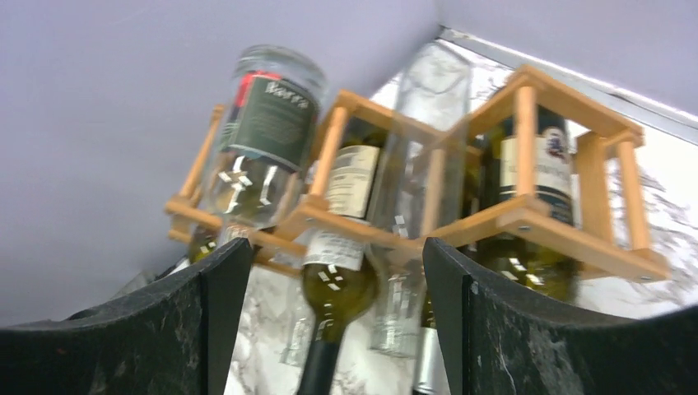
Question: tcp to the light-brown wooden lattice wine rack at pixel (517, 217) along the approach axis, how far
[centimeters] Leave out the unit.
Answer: 4.8

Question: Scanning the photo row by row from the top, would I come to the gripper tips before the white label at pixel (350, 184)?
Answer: Nope.

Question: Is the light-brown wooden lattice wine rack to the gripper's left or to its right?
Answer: right

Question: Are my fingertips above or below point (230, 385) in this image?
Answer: Above.

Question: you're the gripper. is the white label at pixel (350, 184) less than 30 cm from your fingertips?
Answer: Yep.

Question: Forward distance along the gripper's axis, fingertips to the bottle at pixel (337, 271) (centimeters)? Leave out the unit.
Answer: 6.8

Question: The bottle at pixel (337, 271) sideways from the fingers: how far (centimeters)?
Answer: 0.6 left

